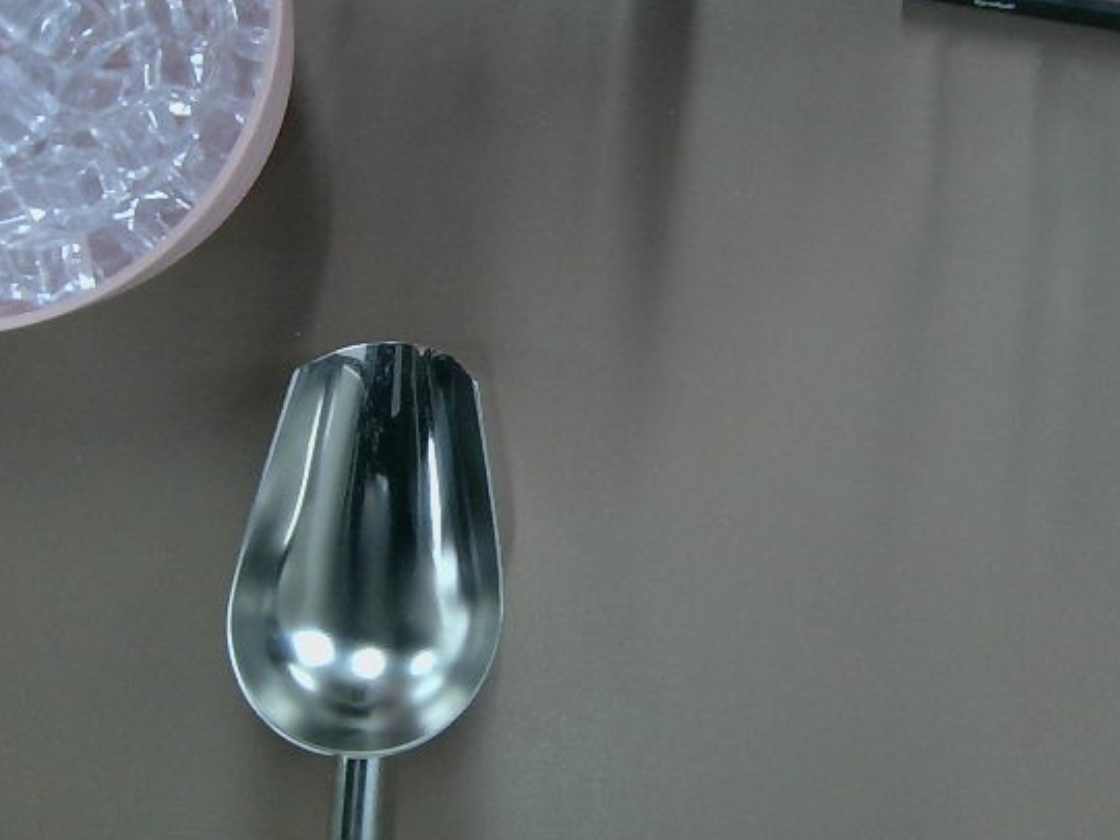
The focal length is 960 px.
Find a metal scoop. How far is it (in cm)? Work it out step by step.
Position in the image: (365, 592)
Edges: (329, 754), (430, 352)
Size in pixels = sqrt((430 - 329)^2 + (754 - 352)^2) = 414 px
Actual size: about 14.9 cm
Depth = focal length * actual size / size in pixels = 960 * 14.9 / 414 = 34.6 cm
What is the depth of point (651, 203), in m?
0.385
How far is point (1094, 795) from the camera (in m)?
0.390
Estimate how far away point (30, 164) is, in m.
0.320
